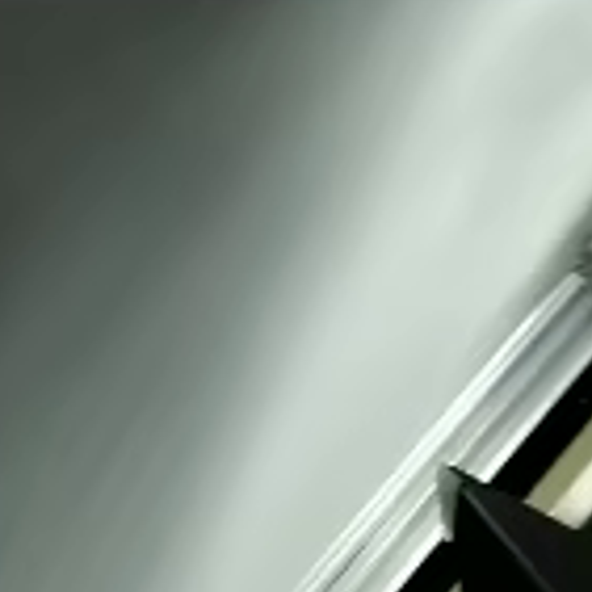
In this image, the depth of the spot at pixel column 128, row 287 is roughly 19 centimeters.
The spot at pixel column 18, row 296 has a depth from the camera of 17 centimeters.
Measured from the camera, the spot at pixel column 140, row 191 is 18 centimeters away.
Between the spot at pixel column 149, row 161 and the spot at pixel column 2, row 157, the one closer to the camera is the spot at pixel column 2, row 157.
From where the picture was taken, the spot at pixel column 23, row 337 is about 17 centimeters away.
